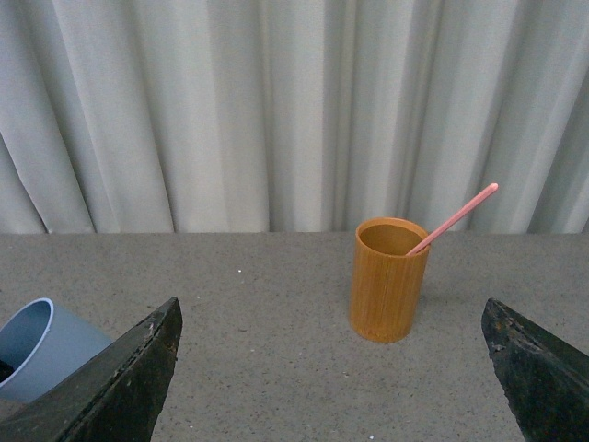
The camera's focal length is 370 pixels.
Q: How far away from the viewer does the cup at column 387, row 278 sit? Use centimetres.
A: 38.6 centimetres
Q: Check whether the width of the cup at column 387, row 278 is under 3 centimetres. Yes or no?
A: no
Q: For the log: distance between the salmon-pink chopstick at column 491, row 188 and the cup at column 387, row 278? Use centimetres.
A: 13.3 centimetres
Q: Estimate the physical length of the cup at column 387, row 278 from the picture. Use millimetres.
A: 146 millimetres
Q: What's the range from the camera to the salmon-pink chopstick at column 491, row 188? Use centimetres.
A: 32.3 centimetres
